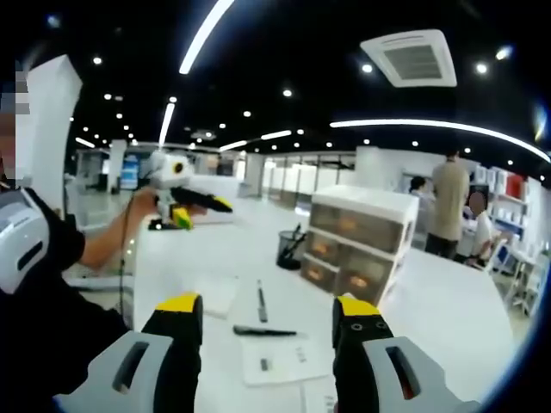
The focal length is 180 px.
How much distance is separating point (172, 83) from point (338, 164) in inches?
178.93

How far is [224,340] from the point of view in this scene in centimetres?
22.3

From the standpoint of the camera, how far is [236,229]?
85.1 cm

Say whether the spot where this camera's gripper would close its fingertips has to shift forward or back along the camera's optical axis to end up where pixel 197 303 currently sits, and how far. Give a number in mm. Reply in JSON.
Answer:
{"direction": "back", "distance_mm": 34}

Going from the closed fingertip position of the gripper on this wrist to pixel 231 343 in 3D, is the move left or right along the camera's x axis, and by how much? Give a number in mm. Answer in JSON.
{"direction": "left", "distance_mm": 70}

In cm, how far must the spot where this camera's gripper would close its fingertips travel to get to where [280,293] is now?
27.3

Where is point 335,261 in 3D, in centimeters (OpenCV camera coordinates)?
(13.7, 10.2, 36.2)

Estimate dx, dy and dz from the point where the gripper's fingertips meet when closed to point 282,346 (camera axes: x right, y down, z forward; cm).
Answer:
(0.6, 13.8, 8.7)

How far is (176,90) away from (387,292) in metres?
4.091

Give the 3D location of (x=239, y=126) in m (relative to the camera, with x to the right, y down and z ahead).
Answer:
(-0.854, -2.419, 4.609)

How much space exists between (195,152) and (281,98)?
3.082 meters

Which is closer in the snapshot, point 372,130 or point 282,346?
point 282,346

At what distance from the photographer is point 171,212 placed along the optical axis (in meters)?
0.286

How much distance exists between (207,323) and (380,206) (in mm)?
357

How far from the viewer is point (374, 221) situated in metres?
0.290

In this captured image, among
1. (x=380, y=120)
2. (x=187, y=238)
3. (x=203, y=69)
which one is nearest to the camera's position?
(x=187, y=238)

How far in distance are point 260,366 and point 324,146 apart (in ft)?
17.411

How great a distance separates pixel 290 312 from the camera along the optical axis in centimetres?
31.0

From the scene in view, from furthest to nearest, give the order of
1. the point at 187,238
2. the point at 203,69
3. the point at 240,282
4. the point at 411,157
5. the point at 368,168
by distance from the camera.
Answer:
the point at 368,168
the point at 411,157
the point at 203,69
the point at 187,238
the point at 240,282

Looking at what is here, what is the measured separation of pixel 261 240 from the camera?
72.4 centimetres

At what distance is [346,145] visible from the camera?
4.662 m

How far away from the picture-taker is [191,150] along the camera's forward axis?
4851 millimetres

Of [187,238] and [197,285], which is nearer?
[197,285]

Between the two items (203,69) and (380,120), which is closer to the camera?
(203,69)

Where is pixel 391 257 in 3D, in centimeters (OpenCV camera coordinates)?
(21.1, 7.8, 26.3)

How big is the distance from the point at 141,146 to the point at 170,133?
108.5 cm

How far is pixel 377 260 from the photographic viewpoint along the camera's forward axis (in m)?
0.285
